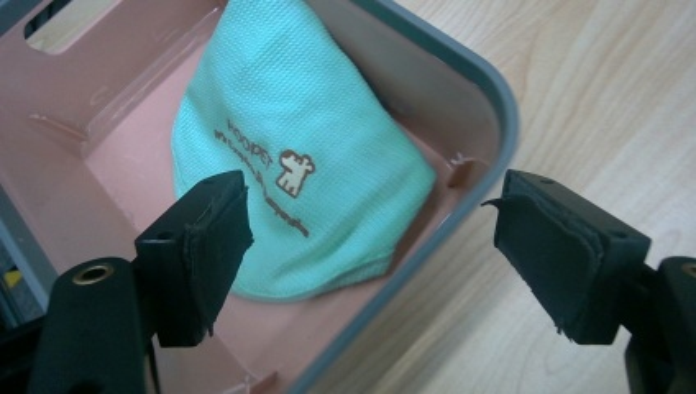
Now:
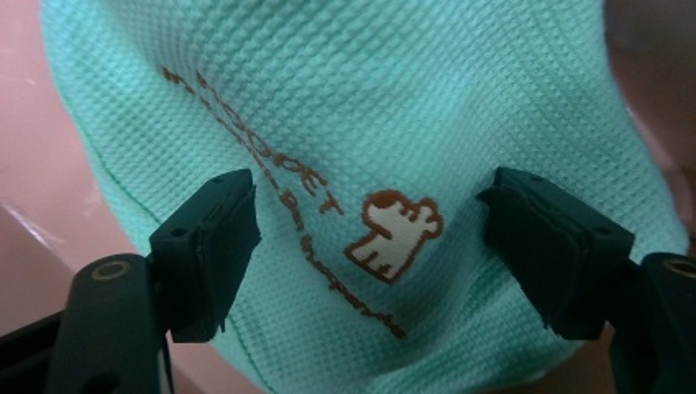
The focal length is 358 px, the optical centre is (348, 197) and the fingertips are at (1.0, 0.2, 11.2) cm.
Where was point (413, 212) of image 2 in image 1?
[300, 160]
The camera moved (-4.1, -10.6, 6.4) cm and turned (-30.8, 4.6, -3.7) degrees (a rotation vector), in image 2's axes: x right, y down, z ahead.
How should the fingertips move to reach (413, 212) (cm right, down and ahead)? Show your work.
Same point in image 1: (300, 160)
Lens distortion: small
Without the rotation = (300, 160) rotated by (30.8, -4.6, 3.7) degrees = (265, -78)
Shift in y = -78 - 212 = -290 px
Pixels from centre = -78 - 197 = -275 px
Depth = (focal length × move down - pixels from centre × move ahead) / shift = (358 × (-10.6) - (-275) × 6.4) / (-290) = (-3794.8 - (-1760)) / (-290) = -2034.8 / (-290) = 7.0 cm
Right of the camera = (x - centre x) × depth / focal length = (413 - 348) × 7.0 / 358 = 1.3 cm
Down from the camera = (y - centre y) × depth / focal length = (212 - 197) × 7.0 / 358 = 0.3 cm
Offset = (right, down, depth) - fingertips = (1.3, 0.3, 7.0) - (1.0, 0.2, 11.2) = (0.3, 0.1, -4.2) cm
Is that point where the fingertips would close? maybe
